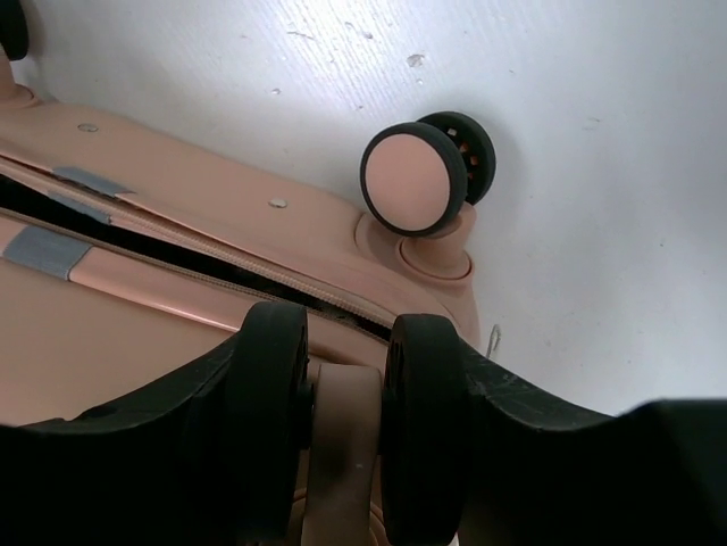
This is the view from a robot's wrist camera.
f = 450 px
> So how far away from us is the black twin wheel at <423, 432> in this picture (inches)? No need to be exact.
approx. 3 in
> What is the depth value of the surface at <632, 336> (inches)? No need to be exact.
approx. 11 in
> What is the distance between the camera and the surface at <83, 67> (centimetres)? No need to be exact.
approx. 28 cm
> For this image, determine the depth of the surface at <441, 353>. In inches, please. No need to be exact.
approx. 4 in
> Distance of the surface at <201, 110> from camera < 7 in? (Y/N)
N
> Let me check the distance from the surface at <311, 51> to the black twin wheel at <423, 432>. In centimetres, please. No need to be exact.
approx. 22 cm
